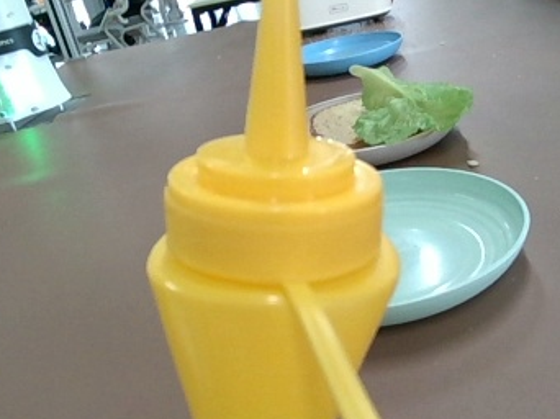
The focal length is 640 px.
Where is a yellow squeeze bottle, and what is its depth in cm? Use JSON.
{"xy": [274, 208], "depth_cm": 9.9}
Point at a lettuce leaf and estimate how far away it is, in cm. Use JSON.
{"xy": [405, 110], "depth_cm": 58.5}
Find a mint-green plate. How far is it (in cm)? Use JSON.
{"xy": [456, 225], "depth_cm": 44.7}
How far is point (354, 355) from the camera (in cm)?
11.0
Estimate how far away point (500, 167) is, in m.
0.539
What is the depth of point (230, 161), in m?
0.102
